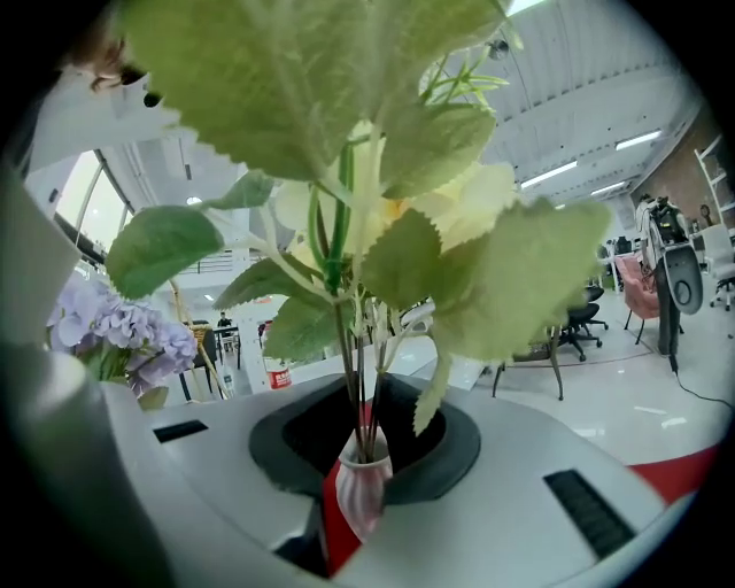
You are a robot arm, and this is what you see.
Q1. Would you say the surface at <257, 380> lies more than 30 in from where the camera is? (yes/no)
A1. no

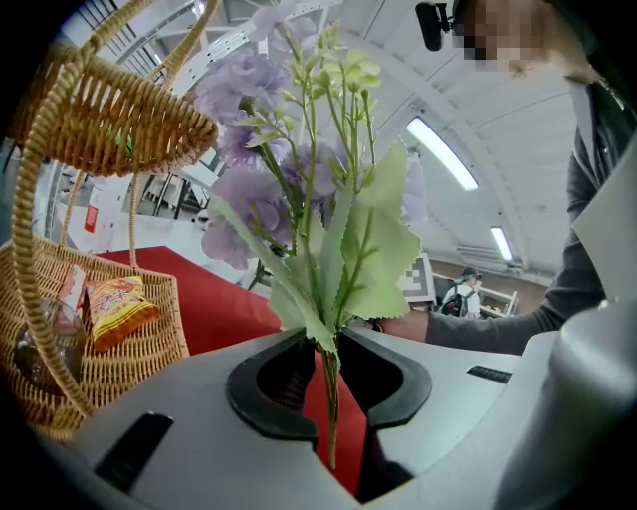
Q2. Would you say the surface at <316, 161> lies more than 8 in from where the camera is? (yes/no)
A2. no

